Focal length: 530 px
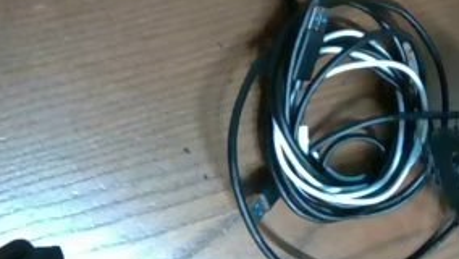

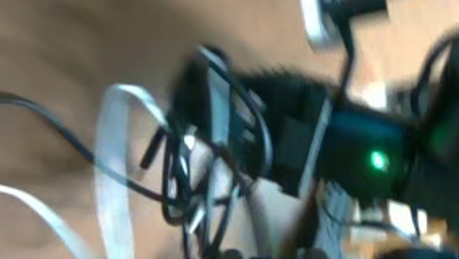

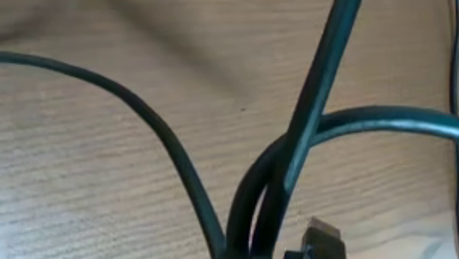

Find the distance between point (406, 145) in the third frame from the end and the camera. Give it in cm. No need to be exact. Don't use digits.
thirty-one centimetres
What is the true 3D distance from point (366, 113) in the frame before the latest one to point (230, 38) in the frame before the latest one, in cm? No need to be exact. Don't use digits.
twenty-seven centimetres
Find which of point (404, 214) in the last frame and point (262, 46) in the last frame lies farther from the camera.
point (404, 214) in the last frame
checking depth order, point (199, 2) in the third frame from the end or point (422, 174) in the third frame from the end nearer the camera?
point (199, 2) in the third frame from the end
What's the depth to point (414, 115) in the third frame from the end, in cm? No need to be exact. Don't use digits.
thirty centimetres
